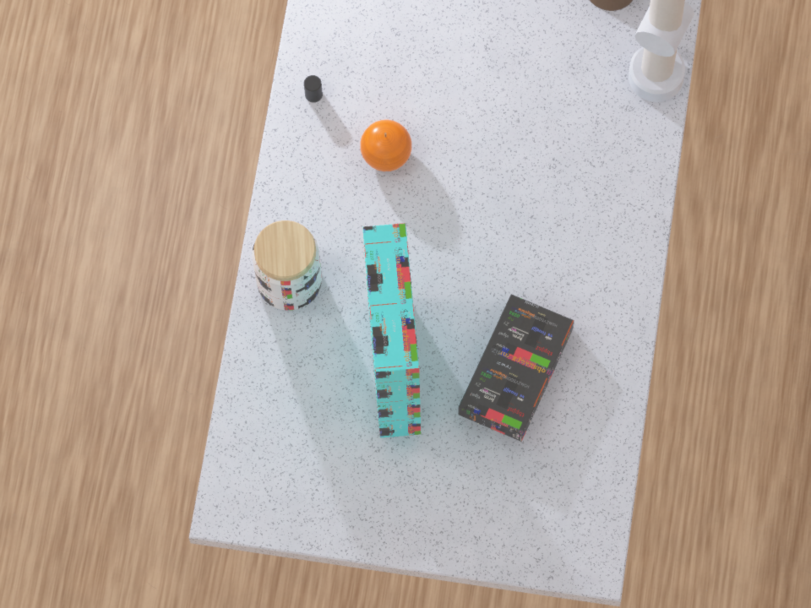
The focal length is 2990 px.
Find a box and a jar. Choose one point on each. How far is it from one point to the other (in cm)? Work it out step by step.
Box: pixel (393, 329), depth ≈ 363.5 cm
Jar: pixel (286, 265), depth ≈ 382.7 cm
Offset across the image ≈ 15.9 cm
Depth offset = 382.7 − 363.5 = 19.2 cm
Total distance = √(offset across the image² + depth offset²) = √(15.9² + 19.2²) = 24.9 cm
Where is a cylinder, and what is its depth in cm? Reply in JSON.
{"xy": [312, 89], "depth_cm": 399.8}
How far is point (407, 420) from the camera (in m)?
3.81
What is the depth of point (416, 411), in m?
3.78
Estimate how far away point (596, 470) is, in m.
3.86
